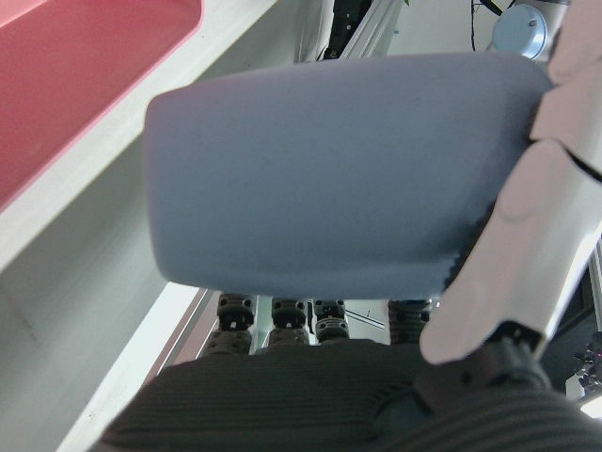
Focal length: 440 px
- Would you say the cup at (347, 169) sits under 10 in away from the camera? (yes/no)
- Yes.
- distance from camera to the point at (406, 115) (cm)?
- 9.8 cm.
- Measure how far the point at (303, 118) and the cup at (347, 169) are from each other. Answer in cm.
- 1.6 cm.
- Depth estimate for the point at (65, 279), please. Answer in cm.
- 48.0 cm.
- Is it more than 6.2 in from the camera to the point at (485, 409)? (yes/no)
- No.
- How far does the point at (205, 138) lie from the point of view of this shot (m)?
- 0.108 m.
